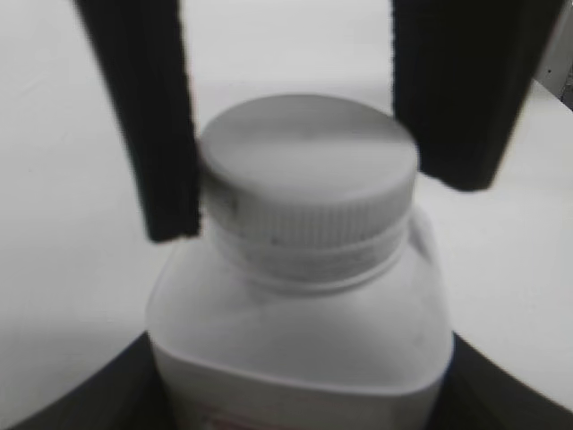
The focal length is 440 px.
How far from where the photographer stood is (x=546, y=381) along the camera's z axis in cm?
15.6

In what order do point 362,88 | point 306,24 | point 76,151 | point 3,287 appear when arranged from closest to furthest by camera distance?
point 3,287, point 76,151, point 362,88, point 306,24

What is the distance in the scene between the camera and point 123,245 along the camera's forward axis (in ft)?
0.660

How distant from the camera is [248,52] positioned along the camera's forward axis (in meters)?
0.364

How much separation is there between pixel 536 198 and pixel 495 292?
0.242ft

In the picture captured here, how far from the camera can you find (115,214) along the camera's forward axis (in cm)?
21.7

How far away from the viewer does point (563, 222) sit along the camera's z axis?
0.713 feet

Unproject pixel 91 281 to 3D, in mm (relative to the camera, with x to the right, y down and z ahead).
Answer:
(-81, 34, 186)

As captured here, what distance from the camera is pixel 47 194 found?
227mm

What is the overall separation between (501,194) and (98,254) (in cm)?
20.1

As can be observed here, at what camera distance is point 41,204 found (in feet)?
0.724

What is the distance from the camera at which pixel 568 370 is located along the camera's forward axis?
15.9 centimetres

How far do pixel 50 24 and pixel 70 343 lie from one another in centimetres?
34.4

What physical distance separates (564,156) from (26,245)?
0.289 m

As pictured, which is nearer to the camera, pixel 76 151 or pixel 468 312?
pixel 468 312

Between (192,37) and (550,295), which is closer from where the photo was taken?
(550,295)

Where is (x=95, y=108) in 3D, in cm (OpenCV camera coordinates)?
(-12.5, -6.0, 29.0)
